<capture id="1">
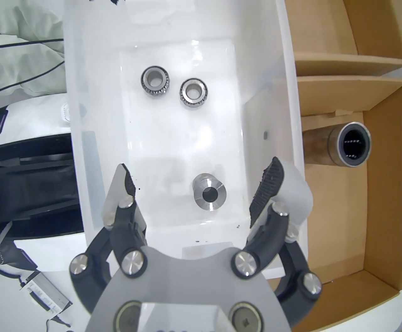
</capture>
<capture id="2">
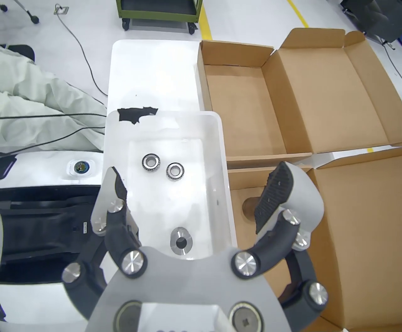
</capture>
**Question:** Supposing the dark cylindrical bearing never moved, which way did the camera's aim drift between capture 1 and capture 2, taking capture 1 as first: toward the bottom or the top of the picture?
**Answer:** the top

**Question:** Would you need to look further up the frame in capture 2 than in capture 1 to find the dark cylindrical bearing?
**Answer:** no

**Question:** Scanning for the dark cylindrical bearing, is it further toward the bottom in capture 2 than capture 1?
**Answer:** yes

